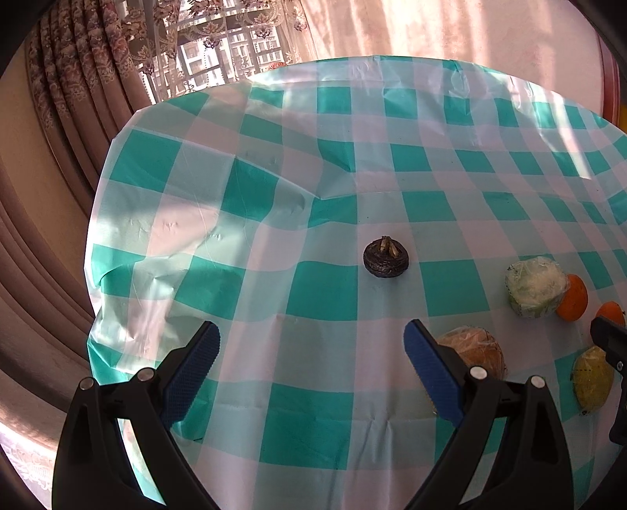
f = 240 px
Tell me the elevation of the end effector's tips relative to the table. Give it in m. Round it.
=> 0.05 m.
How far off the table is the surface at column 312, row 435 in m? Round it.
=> 0.00 m.
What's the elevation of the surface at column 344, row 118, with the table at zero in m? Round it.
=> 0.06 m.
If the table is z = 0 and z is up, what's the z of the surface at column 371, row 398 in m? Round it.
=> 0.00 m.
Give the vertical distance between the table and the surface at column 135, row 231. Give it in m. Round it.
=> 0.09 m.
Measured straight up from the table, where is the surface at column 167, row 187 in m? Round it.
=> 0.10 m.
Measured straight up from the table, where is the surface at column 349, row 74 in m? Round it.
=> 0.13 m.
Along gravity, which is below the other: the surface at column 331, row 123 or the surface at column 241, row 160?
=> The surface at column 331, row 123.
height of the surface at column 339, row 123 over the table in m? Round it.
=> 0.06 m.
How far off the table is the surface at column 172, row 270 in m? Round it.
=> 0.04 m.
